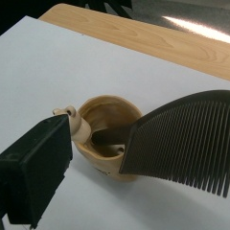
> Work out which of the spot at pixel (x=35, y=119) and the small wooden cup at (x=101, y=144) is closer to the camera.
the small wooden cup at (x=101, y=144)
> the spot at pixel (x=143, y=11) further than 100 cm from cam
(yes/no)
yes
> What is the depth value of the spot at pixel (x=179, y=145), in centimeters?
10.5 cm
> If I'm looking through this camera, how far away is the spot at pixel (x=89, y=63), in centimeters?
37.9 cm
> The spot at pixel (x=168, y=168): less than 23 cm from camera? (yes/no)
yes
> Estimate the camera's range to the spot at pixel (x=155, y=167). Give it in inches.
4.6 in
